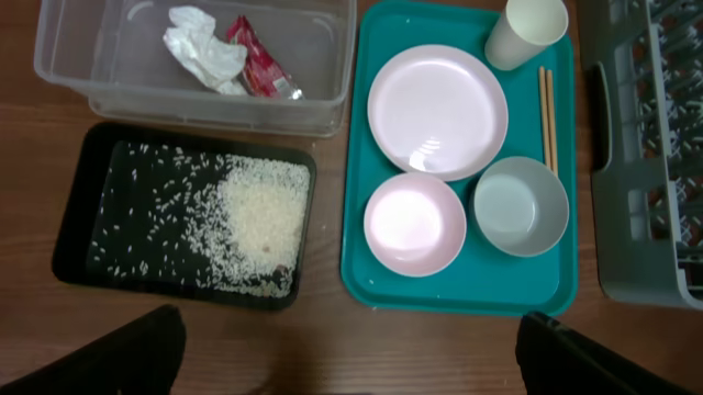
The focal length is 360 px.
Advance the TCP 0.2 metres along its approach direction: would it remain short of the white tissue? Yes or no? yes
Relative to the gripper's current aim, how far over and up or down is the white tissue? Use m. left: 0.169 metres, up: 0.034 metres
